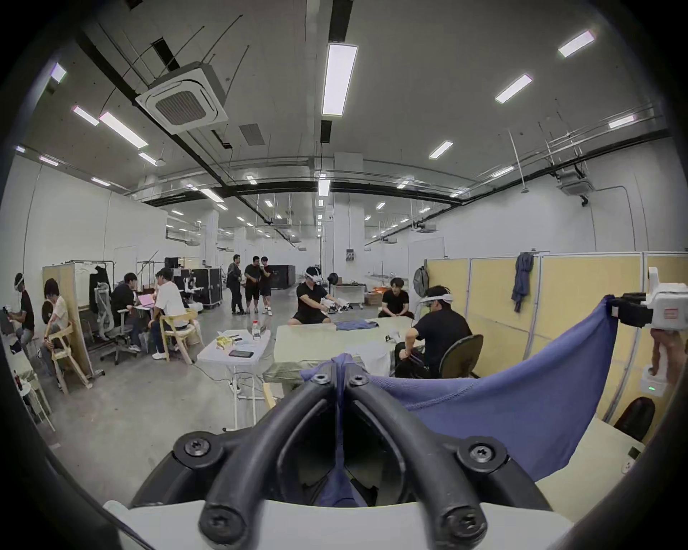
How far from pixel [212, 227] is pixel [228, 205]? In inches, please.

43.8 inches.

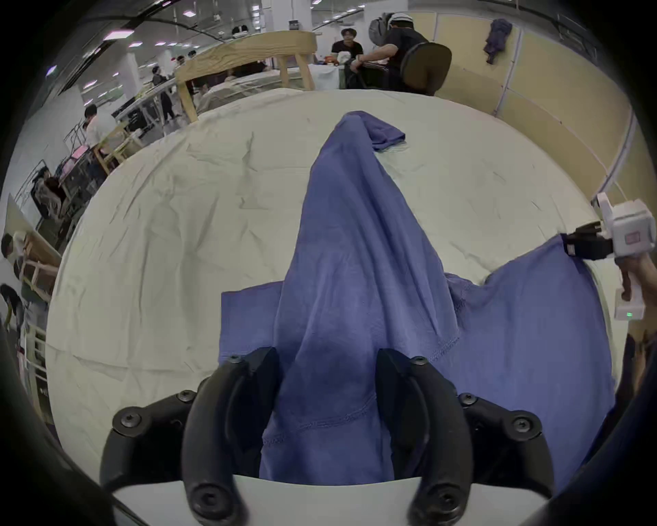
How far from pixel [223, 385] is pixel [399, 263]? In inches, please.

6.2 inches.

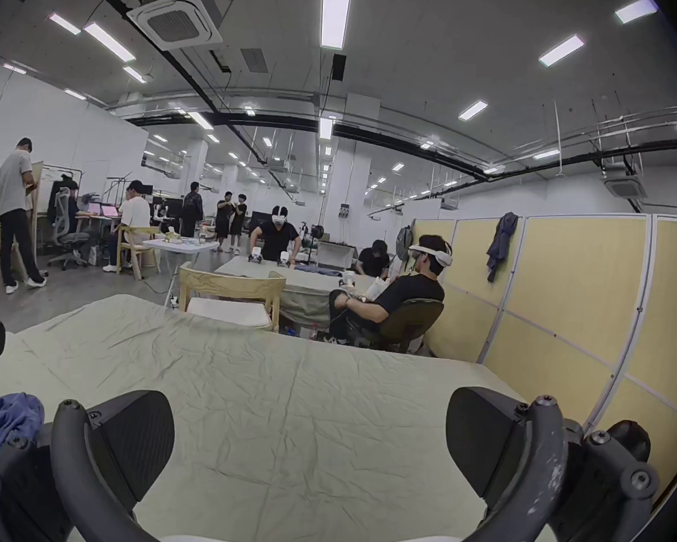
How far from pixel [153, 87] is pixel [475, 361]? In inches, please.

390.4 inches.

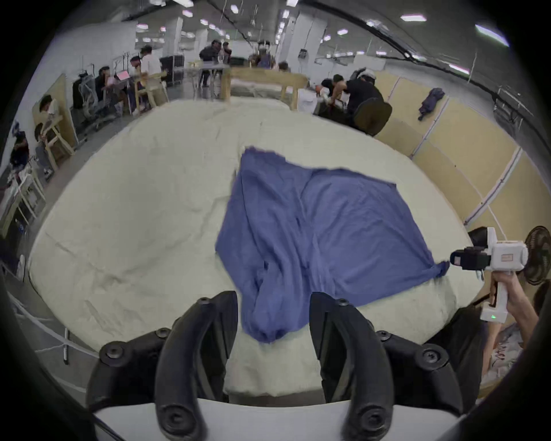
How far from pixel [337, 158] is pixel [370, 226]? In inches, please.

12.0 inches.

